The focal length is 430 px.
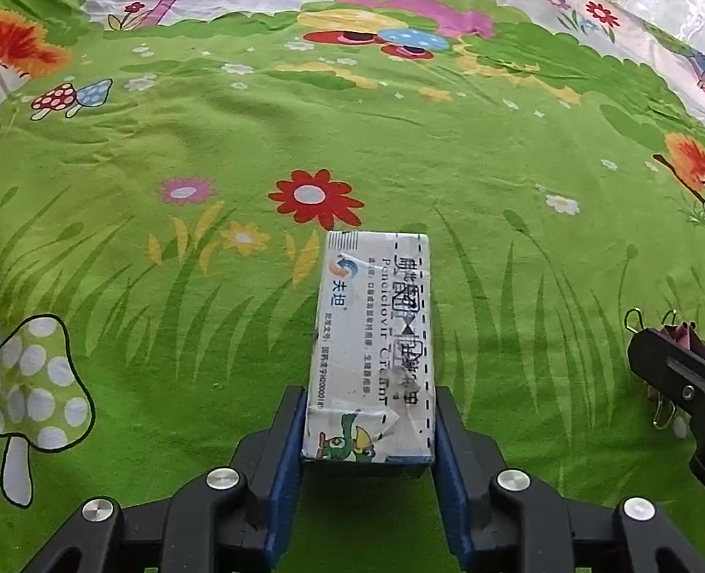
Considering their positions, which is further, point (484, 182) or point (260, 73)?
point (260, 73)

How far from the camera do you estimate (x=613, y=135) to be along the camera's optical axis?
0.847ft

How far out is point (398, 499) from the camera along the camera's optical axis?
0.393ft

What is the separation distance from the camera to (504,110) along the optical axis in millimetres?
247

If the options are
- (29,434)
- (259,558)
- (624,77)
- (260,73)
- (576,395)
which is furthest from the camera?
(624,77)

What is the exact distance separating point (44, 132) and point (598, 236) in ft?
1.034

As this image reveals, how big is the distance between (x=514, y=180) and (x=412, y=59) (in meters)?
0.131

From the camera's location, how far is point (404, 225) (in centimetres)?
18.0

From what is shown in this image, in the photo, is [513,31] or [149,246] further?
[513,31]

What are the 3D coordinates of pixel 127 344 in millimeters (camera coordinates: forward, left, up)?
(134, 79, -20)

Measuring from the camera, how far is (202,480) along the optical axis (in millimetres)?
77

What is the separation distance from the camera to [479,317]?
0.521ft

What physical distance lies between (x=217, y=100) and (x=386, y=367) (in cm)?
18.4

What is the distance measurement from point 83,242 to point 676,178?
0.373 meters

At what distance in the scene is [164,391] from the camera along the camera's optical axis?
0.421ft

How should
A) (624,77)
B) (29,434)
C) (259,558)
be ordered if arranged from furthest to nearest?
1. (624,77)
2. (29,434)
3. (259,558)

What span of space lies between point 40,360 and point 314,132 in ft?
0.534

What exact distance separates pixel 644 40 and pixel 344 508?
540 millimetres

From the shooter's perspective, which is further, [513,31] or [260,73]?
[513,31]

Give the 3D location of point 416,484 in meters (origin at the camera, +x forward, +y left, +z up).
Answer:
(0.123, -0.020, -0.062)

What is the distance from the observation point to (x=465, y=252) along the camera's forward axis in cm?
17.6

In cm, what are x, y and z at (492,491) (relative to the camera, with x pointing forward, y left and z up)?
(7.5, -2.7, -4.0)

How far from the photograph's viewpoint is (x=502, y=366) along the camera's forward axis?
0.148 meters
